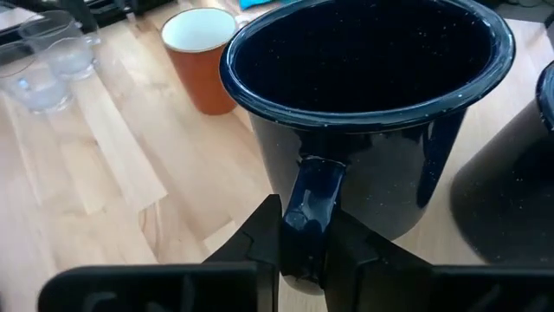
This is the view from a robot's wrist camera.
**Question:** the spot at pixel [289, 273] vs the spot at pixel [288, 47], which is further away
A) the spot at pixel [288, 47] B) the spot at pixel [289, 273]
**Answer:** A) the spot at pixel [288, 47]

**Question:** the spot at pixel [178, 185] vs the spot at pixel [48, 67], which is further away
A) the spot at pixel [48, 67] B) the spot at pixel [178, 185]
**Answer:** A) the spot at pixel [48, 67]

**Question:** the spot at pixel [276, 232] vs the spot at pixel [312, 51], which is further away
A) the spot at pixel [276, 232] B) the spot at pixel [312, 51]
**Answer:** B) the spot at pixel [312, 51]

